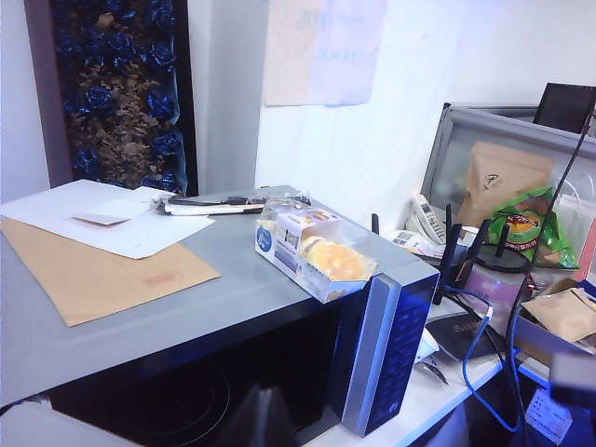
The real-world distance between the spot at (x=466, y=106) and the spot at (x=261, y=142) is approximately 0.79 m.
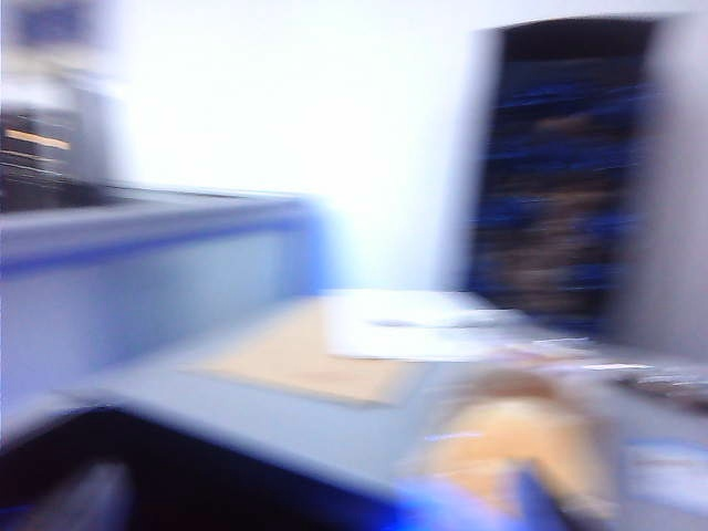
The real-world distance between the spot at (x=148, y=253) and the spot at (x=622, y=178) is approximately 0.56 m.
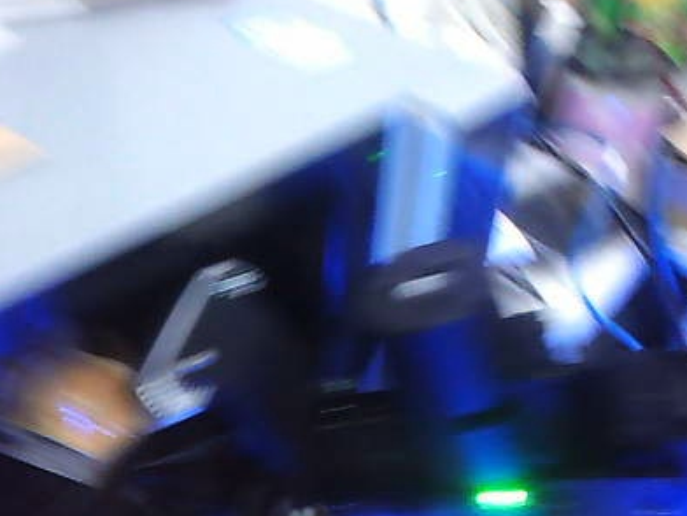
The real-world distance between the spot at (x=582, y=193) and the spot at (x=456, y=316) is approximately 0.55 m.
